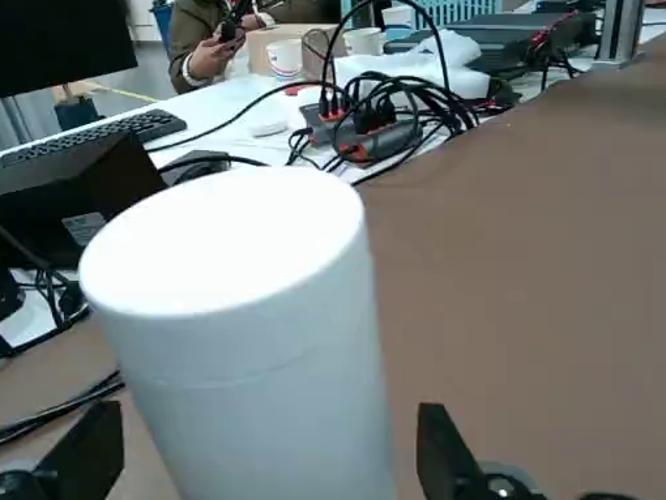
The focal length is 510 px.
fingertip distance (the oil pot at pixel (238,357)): 0.077 m
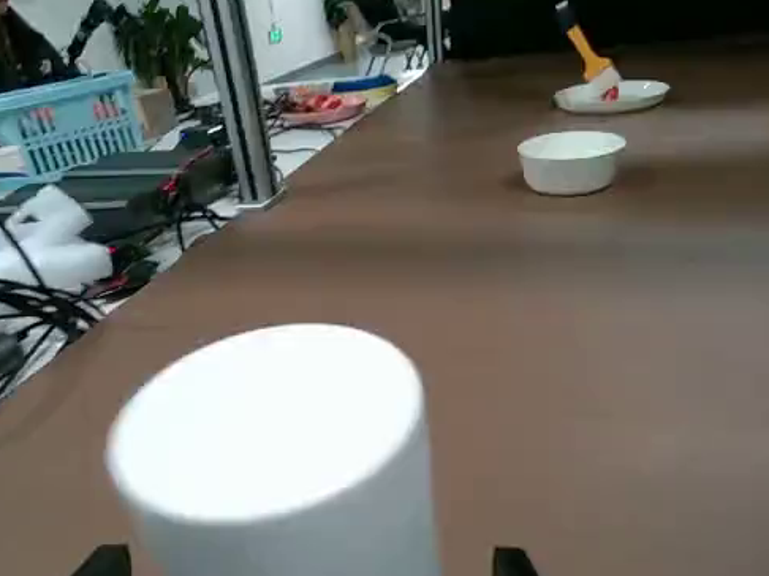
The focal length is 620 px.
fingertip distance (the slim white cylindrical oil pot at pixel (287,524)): 0.065 m
